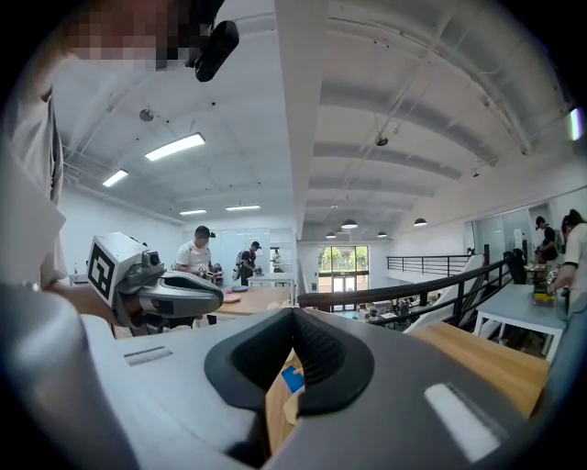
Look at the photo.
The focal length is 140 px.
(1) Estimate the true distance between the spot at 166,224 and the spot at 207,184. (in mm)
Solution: 2875 millimeters
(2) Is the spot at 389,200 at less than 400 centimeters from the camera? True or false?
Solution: false
